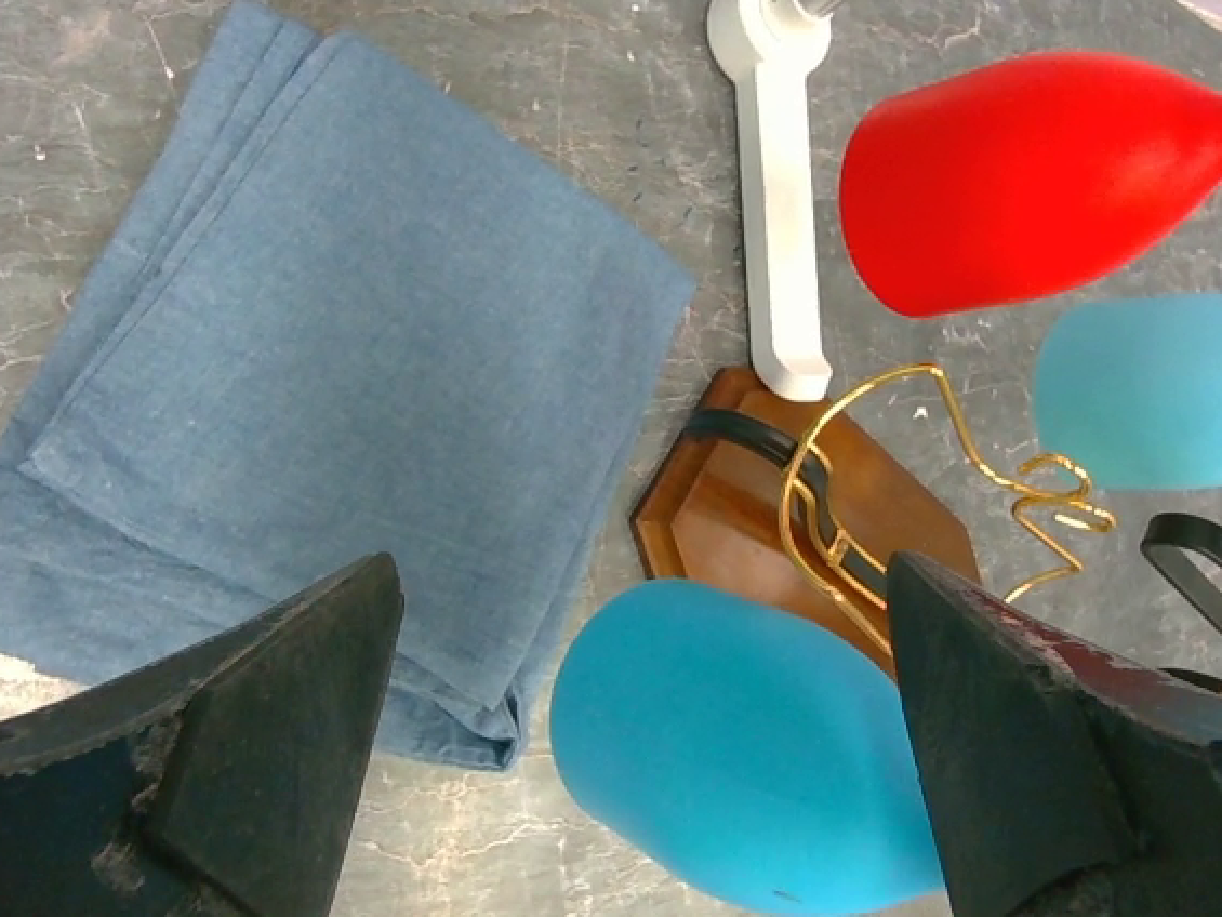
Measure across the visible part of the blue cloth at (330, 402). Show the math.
Real size ≈ 20.6 cm
Endpoints: (75, 307), (606, 505)
Size in pixels = √((606 - 75)² + (505 - 307)²) = 567 px
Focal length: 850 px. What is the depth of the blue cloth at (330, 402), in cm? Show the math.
Depth = focal length · real size / size in pixels = 850 · 20.6 / 567 = 30.9 cm
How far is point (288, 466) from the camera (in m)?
0.304
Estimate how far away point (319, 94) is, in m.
0.310
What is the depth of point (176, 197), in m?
0.291
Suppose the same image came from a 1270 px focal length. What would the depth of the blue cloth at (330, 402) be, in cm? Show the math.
Depth = focal length · real size / size in pixels = 1270 · 20.6 / 567 = 46.1 cm
